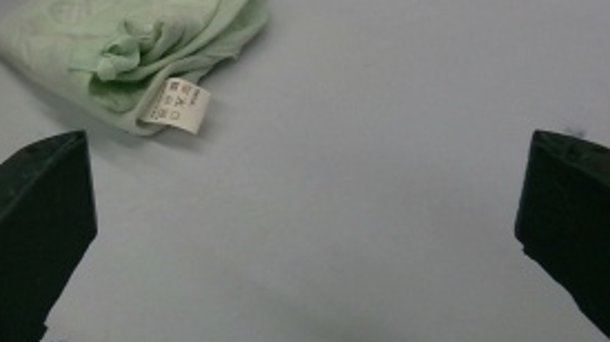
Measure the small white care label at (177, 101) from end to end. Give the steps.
Actual size: about 1.9 cm
Endpoints: (170, 125), (185, 81)
Apparent size = sqrt((185 - 170)^2 + (125 - 81)^2) = 46 px
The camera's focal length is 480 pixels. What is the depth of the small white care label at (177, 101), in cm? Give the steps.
Distance from the camera = focal length * actual size / apparent size = 480 * 1.9 / 46 = 19.8 cm
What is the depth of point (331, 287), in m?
0.14
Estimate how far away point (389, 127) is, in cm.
19.1
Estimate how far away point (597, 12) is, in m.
0.25
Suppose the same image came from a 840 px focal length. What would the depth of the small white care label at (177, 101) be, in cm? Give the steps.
Distance from the camera = focal length * actual size / apparent size = 840 * 1.9 / 46 = 34.7 cm
